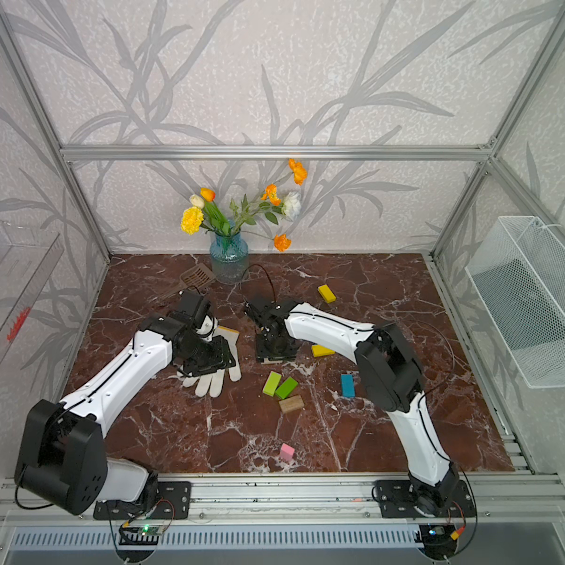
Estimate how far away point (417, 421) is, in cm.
59.4
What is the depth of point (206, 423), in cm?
86.1
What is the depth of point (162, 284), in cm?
115.4
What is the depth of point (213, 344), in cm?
75.5
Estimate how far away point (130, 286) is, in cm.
114.6
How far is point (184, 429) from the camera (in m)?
0.85
